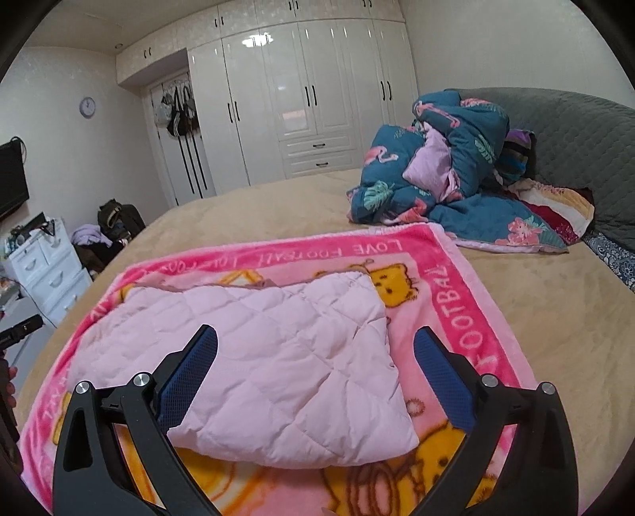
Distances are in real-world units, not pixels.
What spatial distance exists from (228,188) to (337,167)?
119.9 cm

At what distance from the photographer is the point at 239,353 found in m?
0.262

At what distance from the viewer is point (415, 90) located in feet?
6.598

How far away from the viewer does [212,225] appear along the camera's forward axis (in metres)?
1.017

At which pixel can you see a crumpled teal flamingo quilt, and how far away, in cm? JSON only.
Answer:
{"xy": [449, 167], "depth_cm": 74.4}

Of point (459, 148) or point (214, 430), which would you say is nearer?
point (214, 430)

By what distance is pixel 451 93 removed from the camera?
2.725ft

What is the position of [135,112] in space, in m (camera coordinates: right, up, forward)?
(-2.343, 1.935, 2.056)

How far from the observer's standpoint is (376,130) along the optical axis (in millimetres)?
2261

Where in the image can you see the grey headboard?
[576, 143]

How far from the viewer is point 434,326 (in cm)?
36.3

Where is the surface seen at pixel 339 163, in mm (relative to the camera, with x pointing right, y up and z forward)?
(244, 1028, 2433)

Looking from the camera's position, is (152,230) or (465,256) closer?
(465,256)

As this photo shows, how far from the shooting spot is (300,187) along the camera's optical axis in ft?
4.398

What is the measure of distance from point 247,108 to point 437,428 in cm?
264.8

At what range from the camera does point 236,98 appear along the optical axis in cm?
195.9

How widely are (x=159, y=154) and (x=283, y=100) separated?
1933 mm

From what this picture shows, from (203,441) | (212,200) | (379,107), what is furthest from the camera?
(379,107)

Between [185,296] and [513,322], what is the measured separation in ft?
1.960
